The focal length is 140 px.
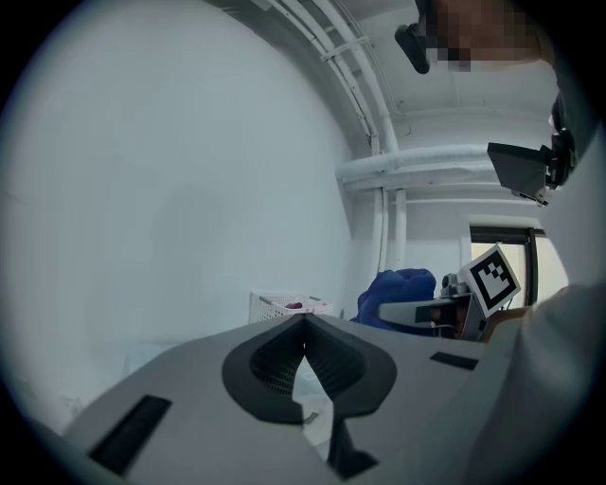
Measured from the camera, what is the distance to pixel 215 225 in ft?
1.624

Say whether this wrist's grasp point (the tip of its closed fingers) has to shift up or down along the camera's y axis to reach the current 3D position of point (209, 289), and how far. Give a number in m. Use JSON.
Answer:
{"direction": "down", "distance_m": 0.122}

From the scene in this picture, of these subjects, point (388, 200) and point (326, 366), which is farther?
point (388, 200)

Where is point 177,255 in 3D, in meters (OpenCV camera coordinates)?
(-0.425, 0.040, 0.391)

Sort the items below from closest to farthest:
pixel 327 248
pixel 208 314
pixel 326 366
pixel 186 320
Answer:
pixel 326 366, pixel 186 320, pixel 208 314, pixel 327 248

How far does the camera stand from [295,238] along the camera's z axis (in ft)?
2.767

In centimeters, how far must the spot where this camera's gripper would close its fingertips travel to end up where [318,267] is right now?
94.2

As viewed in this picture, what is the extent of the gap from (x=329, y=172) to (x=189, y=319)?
4.330 feet

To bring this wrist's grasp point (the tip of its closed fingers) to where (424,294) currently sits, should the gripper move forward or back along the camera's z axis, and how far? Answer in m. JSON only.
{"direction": "forward", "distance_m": 0.033}

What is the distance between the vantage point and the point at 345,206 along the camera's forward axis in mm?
1380

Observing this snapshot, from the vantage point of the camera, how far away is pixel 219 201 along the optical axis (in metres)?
0.500

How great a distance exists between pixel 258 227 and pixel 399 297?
608 millimetres

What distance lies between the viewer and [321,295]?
1.078m

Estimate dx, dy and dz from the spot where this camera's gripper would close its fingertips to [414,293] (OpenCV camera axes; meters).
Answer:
(0.131, 0.009, 0.038)

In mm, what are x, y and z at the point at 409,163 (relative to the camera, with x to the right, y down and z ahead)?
(785, -594, 834)

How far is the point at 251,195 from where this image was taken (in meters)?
0.610

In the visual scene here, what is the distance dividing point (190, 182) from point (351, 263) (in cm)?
146.5

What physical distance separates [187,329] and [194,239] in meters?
0.336

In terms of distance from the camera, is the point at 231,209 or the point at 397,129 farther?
the point at 397,129

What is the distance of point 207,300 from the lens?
46.6 cm

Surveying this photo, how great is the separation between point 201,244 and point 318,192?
83.0 centimetres

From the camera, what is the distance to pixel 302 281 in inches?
35.43

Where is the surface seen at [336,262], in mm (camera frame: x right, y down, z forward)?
(298, 174, 1256)

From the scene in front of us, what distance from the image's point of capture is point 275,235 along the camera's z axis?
2.370 feet

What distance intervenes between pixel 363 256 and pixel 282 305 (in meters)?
1.034

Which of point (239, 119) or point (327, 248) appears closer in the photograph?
point (239, 119)

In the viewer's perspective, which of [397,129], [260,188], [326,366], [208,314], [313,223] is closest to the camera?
[326,366]
